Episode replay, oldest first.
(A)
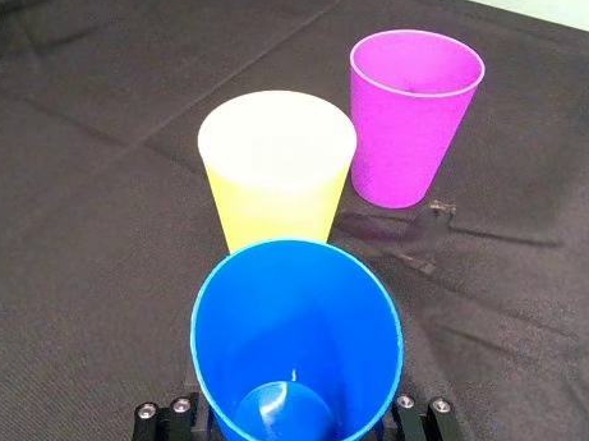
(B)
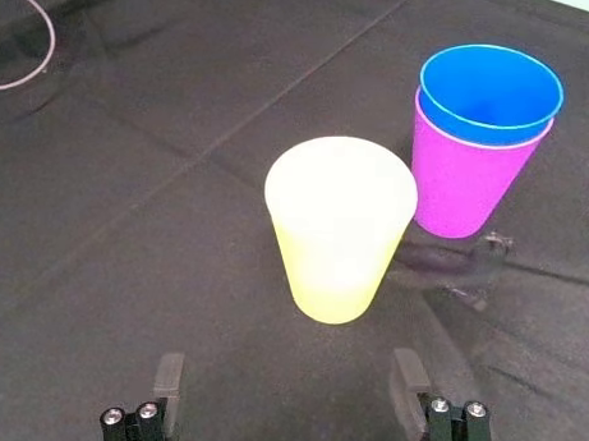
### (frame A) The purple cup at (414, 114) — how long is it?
9.3 cm

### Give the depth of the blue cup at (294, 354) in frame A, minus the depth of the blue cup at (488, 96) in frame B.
-8.3 cm

